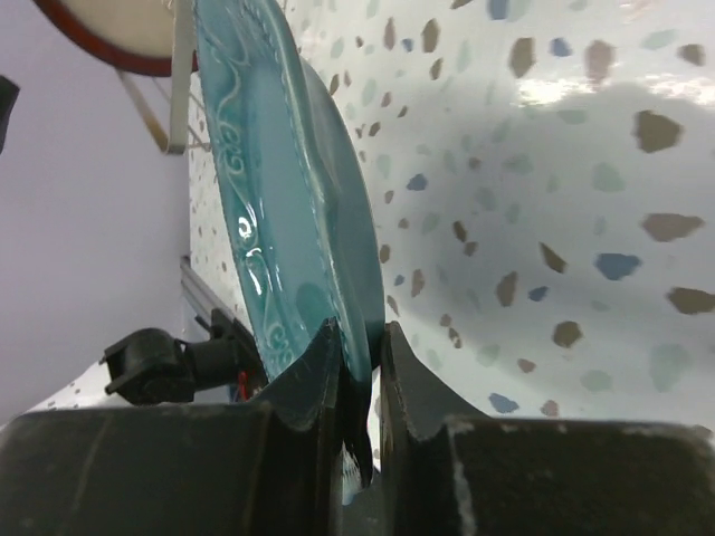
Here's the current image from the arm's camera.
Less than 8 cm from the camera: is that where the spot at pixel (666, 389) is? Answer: no
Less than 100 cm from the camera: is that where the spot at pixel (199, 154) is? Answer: yes
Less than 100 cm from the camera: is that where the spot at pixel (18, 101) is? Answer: yes
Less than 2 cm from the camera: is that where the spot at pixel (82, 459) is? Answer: no
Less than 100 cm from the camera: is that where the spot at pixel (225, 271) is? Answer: yes
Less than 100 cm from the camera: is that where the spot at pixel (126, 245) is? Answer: yes
